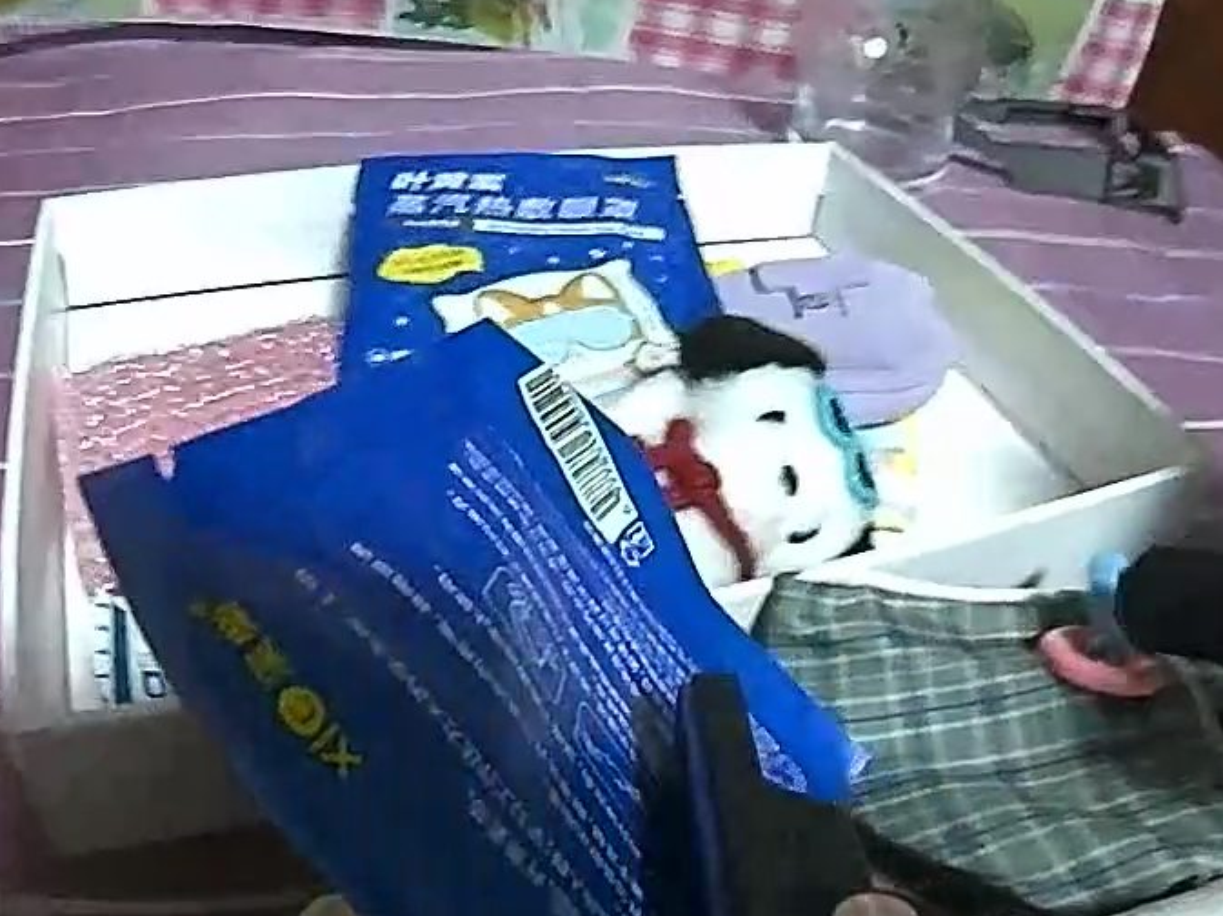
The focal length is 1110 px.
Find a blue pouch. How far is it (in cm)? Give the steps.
Pixel: (578, 255)
Opposite edges: (348, 269), (710, 279)
Span in pixels = sqrt((710 - 348)^2 + (279 - 269)^2) = 362 px
Physical span: about 9.7 cm
Depth = focal length * physical span / span in pixels = 1110 * 9.7 / 362 = 29.7 cm
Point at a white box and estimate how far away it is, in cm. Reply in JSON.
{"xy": [1044, 458], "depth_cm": 29.9}
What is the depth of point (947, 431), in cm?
30.6
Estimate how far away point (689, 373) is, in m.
0.235
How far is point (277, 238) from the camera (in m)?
0.325
